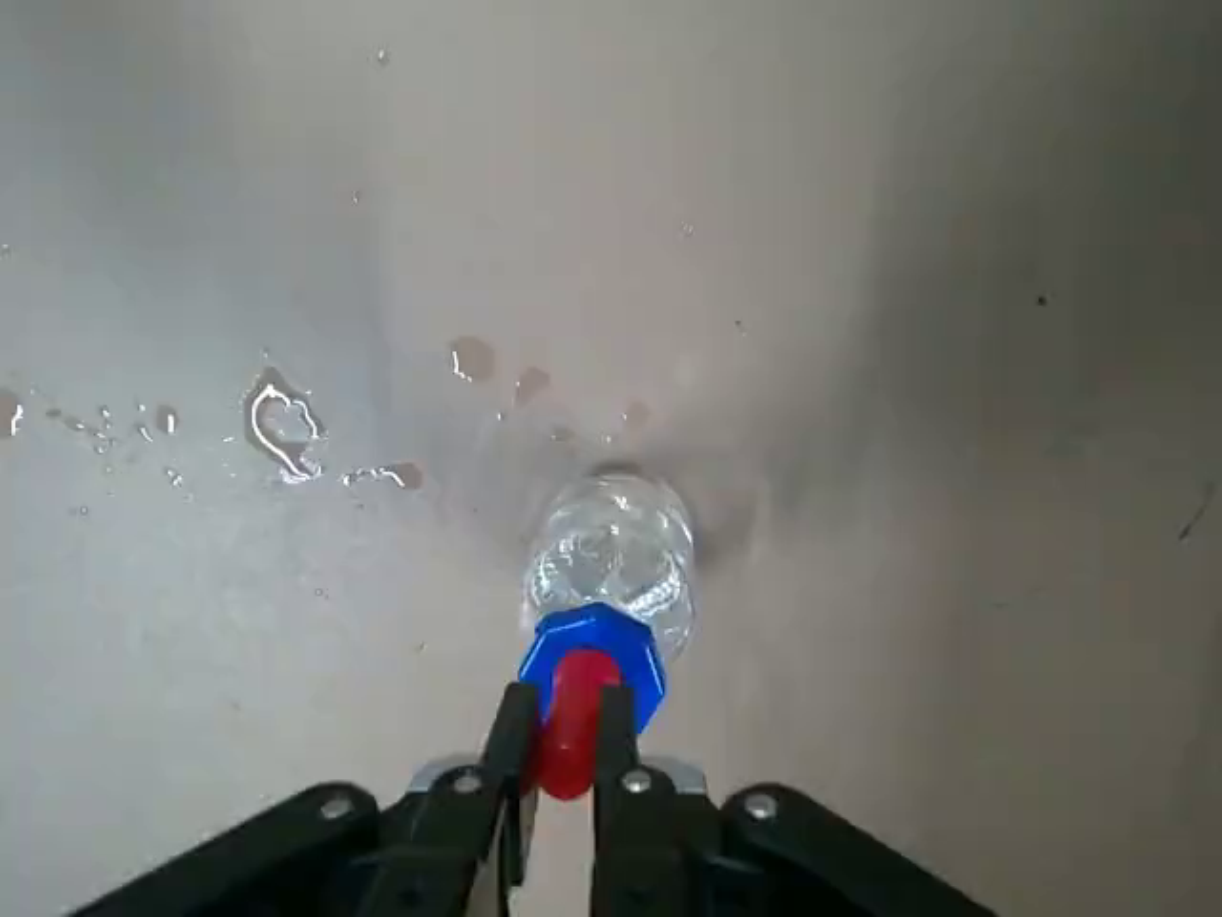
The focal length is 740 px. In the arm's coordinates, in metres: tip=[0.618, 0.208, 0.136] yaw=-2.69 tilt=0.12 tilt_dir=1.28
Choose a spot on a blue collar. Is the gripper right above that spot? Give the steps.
Blue collar: pixel (632, 646)
Where the gripper would land: (573, 720)
Gap right in the image ≈ 0.011 m
Gap up in the image ≈ 0.006 m
Image right, in the arm's axes = (cos(yaw), sin(yaw)) = (cos(-2.69), sin(-2.69)) = (-0.900, -0.436)
Image up, in the arm's axes = (-sin(yaw), cos(yaw)) = (0.436, -0.900)
Move = gap right × image right + gap up × image up = 0.011 × (-0.900, -0.436) + 0.006 × (0.436, -0.900) = (-0.007, -0.010) m
Goal = tip + move = (0.618, 0.208) + (-0.007, -0.010) = (0.611, 0.198) m
Length of the move = √((-0.007)² + (-0.010)²) = 0.012 m
Lined up (within 0.02 m)? 0.012 < 0.02, so yes
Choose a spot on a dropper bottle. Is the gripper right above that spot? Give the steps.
Dropper bottle: pixel (608, 551)
Where the gripper would land: (573, 720)
Gap right in the image ≈ 0.001 m
Gap up in the image ≈ 0.014 m
Image right, in the arm's axes = (cos(yaw), sin(yaw)) = (cos(-2.69), sin(-2.69)) = (-0.900, -0.436)
Image up, in the arm's axes = (-sin(yaw), cos(yaw)) = (0.436, -0.900)
Move = gap right × image right + gap up × image up = 0.001 × (-0.900, -0.436) + 0.014 × (0.436, -0.900) = (0.005, -0.013) m
Goal = tip + move = (0.618, 0.208) + (0.005, -0.013) = (0.623, 0.195) m
Length of the move = √(0.005² + (-0.013)²) = 0.014 m
Lined up (within 0.02 m)? 0.014 < 0.02, so yes
